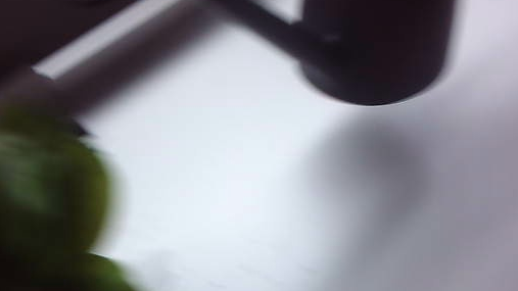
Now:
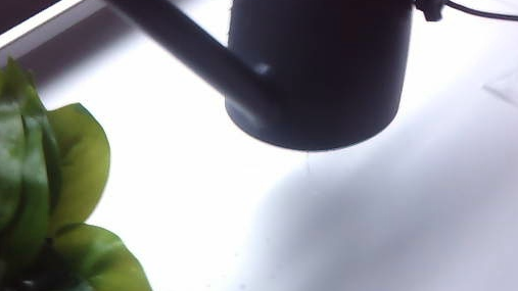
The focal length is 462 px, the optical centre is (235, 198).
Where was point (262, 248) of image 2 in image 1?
[302, 277]
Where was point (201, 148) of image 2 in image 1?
[248, 172]
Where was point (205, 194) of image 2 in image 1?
[249, 219]
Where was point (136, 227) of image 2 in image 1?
[179, 249]
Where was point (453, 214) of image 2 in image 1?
[514, 252]
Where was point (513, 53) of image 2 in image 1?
out of view
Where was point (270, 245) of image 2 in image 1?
[310, 275]
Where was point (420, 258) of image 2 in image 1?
out of view
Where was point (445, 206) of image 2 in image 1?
[506, 243]
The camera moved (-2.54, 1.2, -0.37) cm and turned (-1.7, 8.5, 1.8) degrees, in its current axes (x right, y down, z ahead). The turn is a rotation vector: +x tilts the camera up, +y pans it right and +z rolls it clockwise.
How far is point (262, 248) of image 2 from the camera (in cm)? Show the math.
In image 1: (302, 277)
Lens distortion: small
Without the rotation = (302, 277) rotated by (1.7, -8.5, -1.8) degrees = (235, 261)
Disparity in x = 235 − 262 = -27 px
Pixels from centre = 235 − 235 = 0 px
Depth = (focal length × move right − pixels from centre × move ahead) / disparity = (462 × (-2.54) − 0 × (-0.37)) / (-27) = (-1173.48 − 0) / (-27) = -1173.48 / (-27) = 43.5 cm
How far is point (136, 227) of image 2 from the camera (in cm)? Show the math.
In image 1: (179, 249)
Lens distortion: small
Without the rotation = (179, 249) rotated by (1.7, -8.5, -1.8) degrees = (109, 239)
Disparity in x = 109 − 136 = -27 px
Pixels from centre = 109 − 235 = -126 px
Depth = (focal length × move right − pixels from centre × move ahead) / disparity = (462 × (-2.54) − (-126) × (-0.37)) / (-27) = (-1173.48 − 46.62) / (-27) = -1220.1 / (-27) = 45.2 cm
